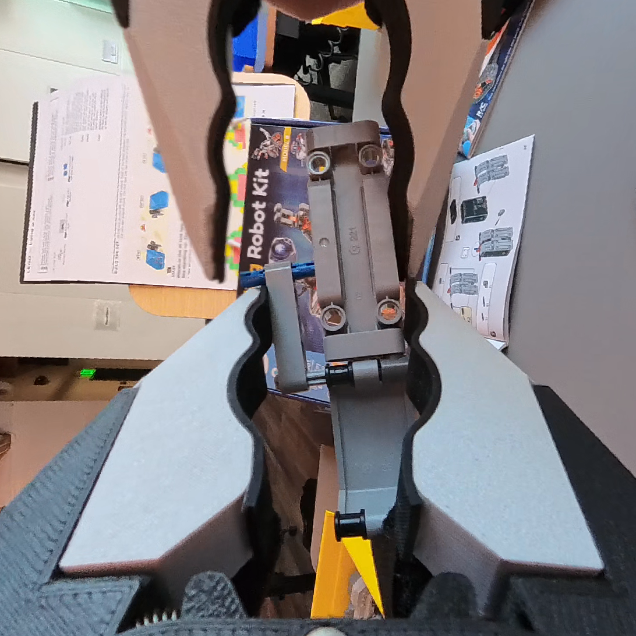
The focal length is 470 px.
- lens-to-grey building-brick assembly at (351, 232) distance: 0.14 meters
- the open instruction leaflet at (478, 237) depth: 0.47 meters
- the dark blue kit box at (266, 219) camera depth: 0.56 meters
